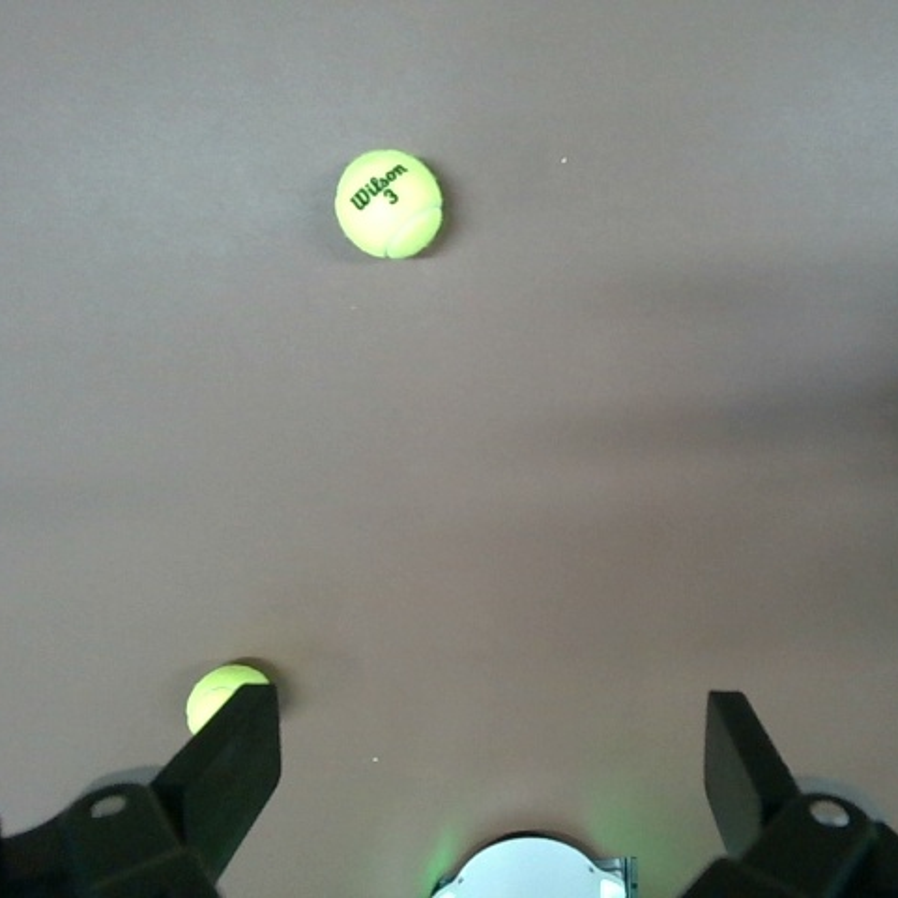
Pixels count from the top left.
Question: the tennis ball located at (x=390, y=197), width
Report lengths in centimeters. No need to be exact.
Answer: Approximately 7 centimetres.

